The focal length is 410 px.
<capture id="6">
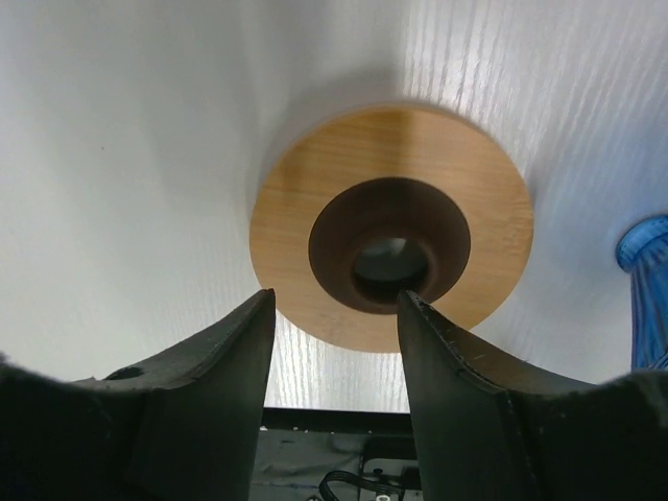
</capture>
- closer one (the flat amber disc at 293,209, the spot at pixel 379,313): The flat amber disc at 293,209.
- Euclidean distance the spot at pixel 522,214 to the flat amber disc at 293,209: 9cm.
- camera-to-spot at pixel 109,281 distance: 20cm.
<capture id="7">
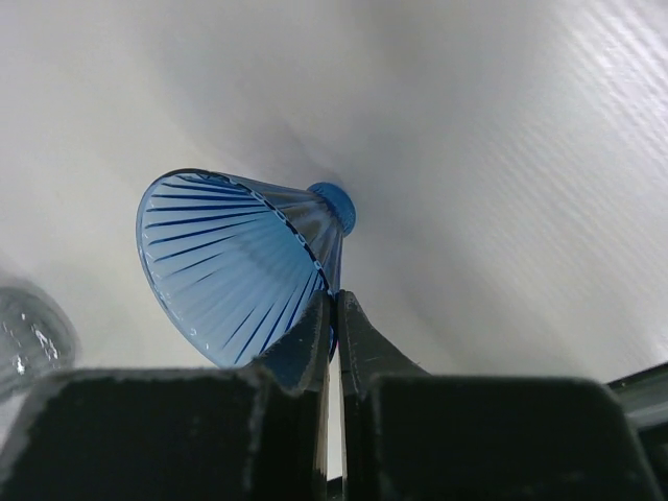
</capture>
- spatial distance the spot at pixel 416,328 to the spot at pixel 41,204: 32cm.
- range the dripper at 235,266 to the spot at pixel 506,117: 14cm.
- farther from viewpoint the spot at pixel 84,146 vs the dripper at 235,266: The spot at pixel 84,146.
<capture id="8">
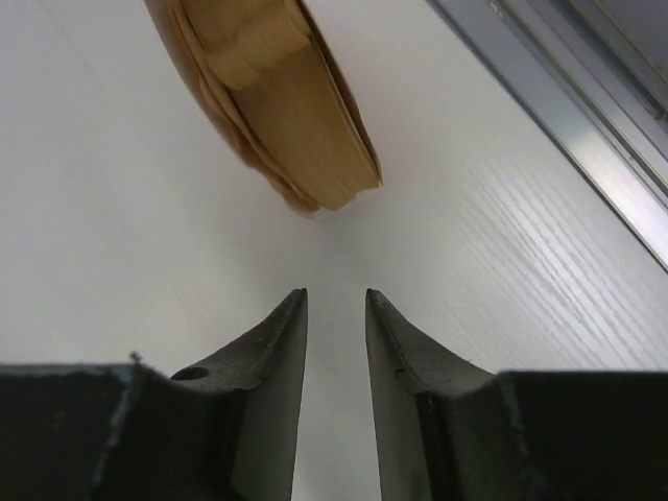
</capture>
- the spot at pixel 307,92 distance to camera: 19cm.
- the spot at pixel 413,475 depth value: 7cm.
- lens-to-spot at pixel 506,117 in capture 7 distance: 16cm.
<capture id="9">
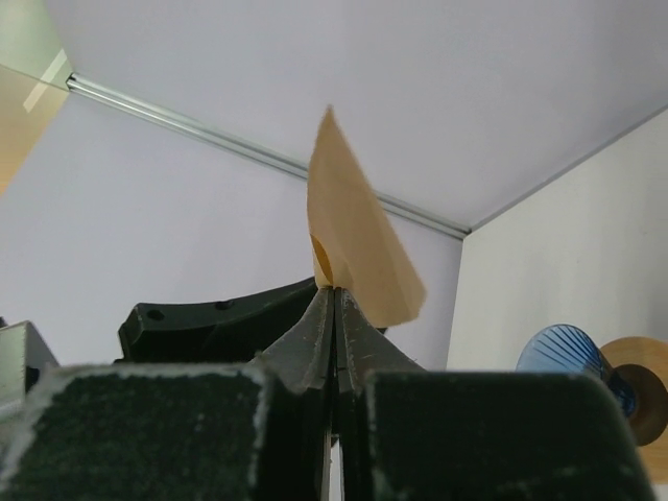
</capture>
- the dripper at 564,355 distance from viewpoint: 34cm.
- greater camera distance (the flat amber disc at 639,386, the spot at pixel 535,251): The spot at pixel 535,251.
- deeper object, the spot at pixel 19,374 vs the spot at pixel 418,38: The spot at pixel 418,38.
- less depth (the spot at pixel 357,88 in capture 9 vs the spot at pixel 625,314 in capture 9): The spot at pixel 625,314 in capture 9.
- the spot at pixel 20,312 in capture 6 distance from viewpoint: 22cm.
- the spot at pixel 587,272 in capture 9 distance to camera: 58cm.
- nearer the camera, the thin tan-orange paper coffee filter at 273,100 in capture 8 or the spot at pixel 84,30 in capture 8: The thin tan-orange paper coffee filter at 273,100 in capture 8.
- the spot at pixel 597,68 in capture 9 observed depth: 53cm.
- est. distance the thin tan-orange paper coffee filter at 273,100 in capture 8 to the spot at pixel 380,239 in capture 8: 13cm.
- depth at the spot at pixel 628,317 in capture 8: 25cm.
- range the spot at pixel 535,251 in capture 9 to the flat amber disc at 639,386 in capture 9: 39cm.
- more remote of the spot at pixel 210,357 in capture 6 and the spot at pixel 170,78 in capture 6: The spot at pixel 170,78 in capture 6.
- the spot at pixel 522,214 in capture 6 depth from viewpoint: 16cm.
